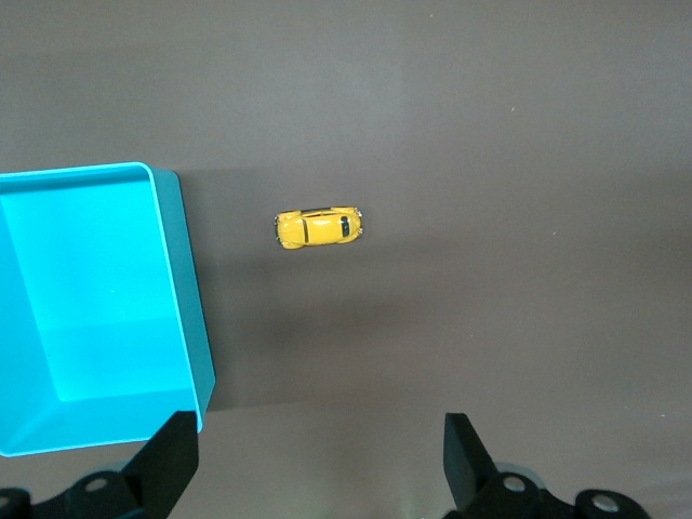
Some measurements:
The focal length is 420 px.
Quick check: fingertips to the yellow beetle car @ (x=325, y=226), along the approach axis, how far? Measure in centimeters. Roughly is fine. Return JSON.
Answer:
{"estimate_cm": 36}
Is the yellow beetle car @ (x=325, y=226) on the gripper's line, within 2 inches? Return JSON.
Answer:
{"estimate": false}
